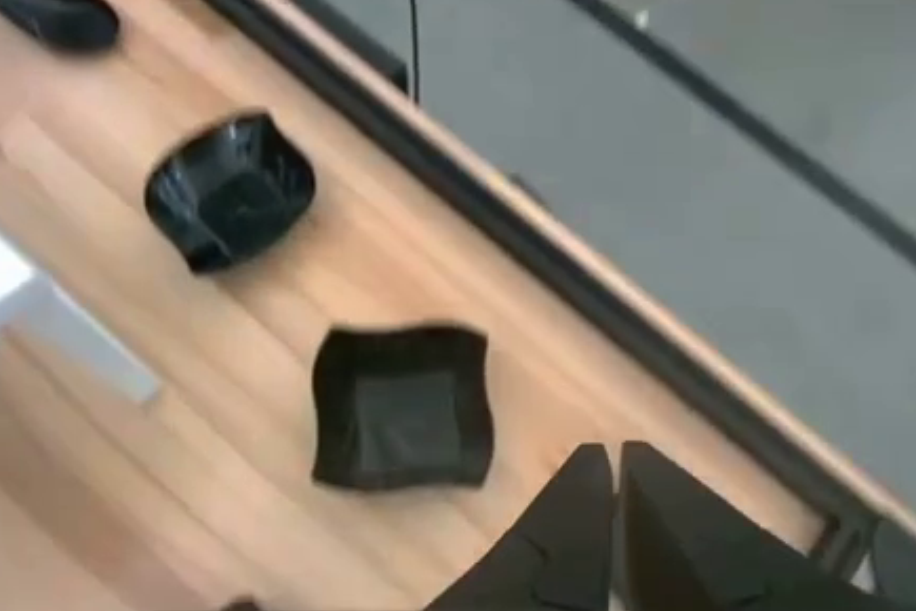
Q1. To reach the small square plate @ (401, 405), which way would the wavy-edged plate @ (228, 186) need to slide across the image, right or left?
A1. right

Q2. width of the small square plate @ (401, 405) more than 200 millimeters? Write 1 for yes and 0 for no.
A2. 0

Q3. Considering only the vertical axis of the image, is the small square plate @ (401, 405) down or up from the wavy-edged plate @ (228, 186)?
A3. down

